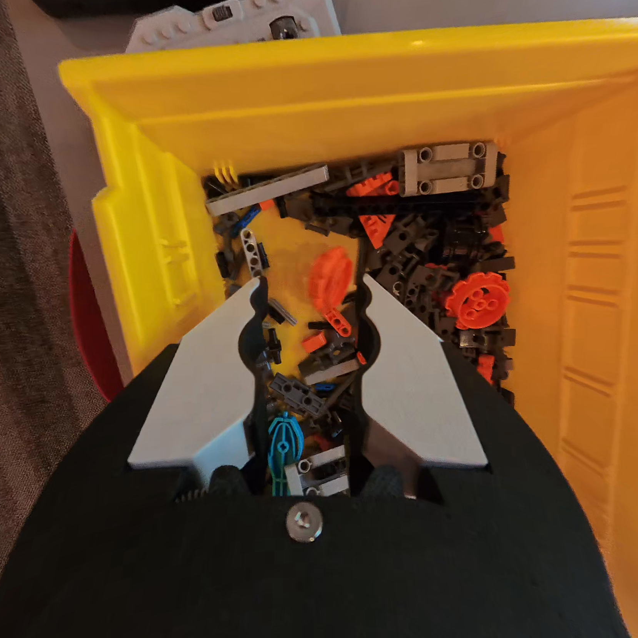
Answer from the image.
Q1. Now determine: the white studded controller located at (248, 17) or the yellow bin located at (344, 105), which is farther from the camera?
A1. The white studded controller.

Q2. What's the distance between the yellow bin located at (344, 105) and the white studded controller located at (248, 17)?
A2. 75 millimeters.

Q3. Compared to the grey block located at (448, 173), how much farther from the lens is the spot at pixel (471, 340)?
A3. 29 millimeters.

